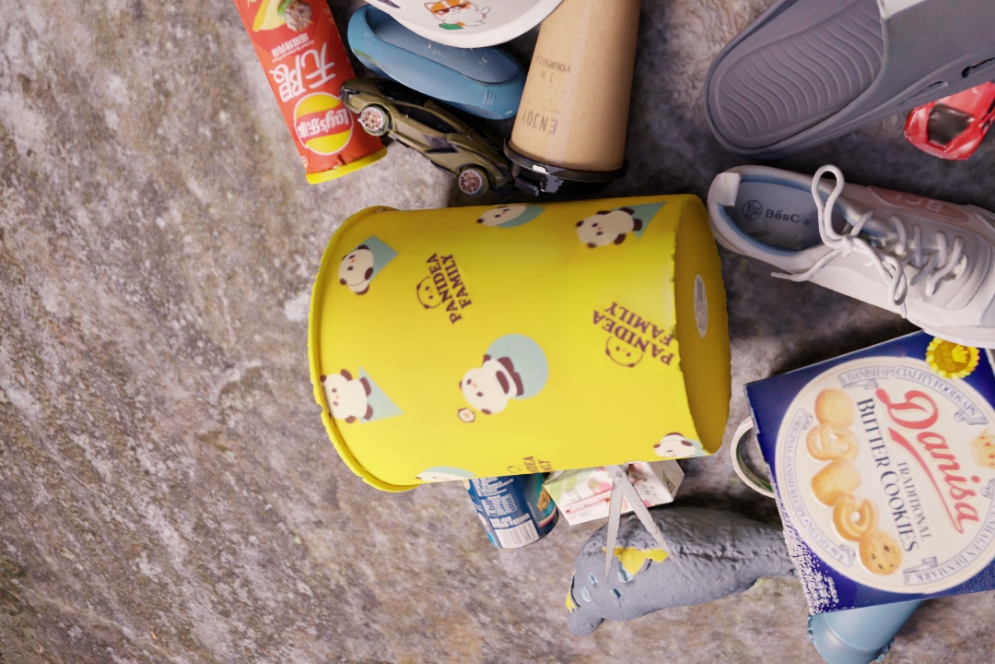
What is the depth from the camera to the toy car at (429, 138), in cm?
65.4
